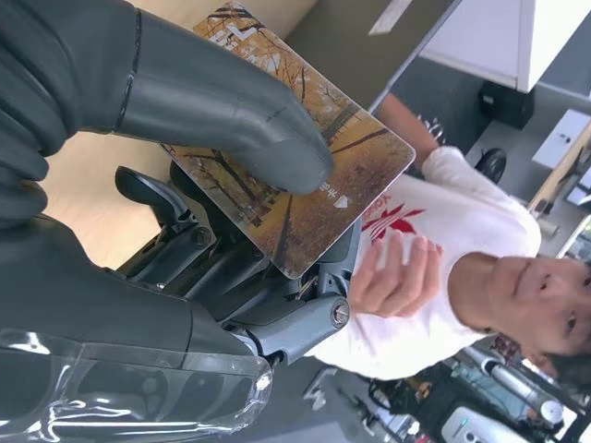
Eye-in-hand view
1. How much farther off is the surface at column 434, row 106 than the surface at column 370, row 62?
approximately 178.1 centimeters
2. What is the range offset of the surface at column 546, row 51 behind the surface at column 360, row 72?
approximately 11.1 centimeters
3. What's the depth of the surface at column 430, row 113 in this frame?
approximately 213.7 centimeters
4. Distance from camera: which is greater, the surface at column 409, row 49 or the surface at column 500, row 116?
the surface at column 500, row 116
